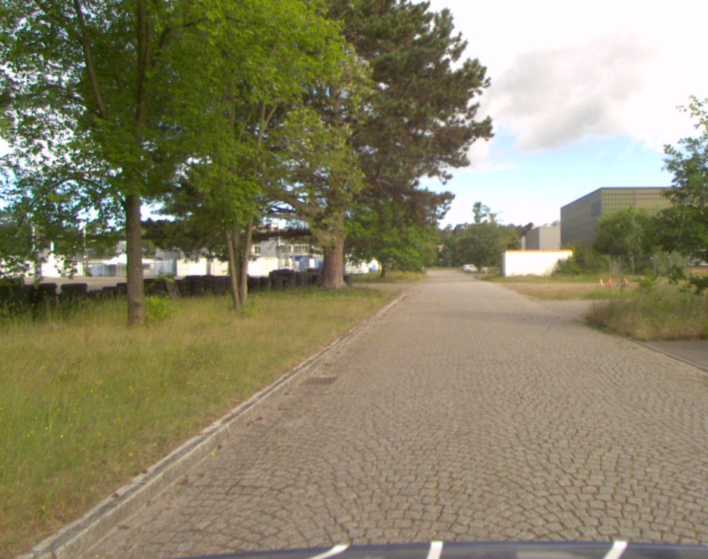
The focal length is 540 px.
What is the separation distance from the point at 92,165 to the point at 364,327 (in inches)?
282

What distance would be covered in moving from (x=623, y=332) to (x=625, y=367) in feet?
12.0

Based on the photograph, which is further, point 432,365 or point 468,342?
point 468,342

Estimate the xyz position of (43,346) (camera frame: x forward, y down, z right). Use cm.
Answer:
(1030, 114, -517)

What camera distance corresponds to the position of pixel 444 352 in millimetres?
10314

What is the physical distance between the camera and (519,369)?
27.5ft

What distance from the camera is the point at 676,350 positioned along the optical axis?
32.8 ft

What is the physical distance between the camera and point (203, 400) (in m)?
6.34

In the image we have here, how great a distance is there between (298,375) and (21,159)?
288 inches

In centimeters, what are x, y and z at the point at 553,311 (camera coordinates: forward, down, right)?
(1830, 112, 715)

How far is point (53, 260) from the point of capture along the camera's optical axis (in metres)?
13.4

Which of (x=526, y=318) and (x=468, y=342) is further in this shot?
(x=526, y=318)

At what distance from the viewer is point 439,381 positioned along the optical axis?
789 centimetres

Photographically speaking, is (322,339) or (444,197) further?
(444,197)

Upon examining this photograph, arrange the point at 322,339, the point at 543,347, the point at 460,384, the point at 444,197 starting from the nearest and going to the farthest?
the point at 460,384
the point at 543,347
the point at 322,339
the point at 444,197

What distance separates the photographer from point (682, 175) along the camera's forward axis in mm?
12153

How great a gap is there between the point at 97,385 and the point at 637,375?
7.39m

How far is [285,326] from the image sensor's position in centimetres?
1309

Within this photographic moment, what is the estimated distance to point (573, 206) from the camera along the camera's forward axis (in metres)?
75.1

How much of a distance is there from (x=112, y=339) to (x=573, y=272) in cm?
4292

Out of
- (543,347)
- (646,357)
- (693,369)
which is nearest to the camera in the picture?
(693,369)

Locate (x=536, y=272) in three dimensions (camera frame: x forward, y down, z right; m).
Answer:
(47.95, -0.62, 17.04)

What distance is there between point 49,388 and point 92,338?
3703mm
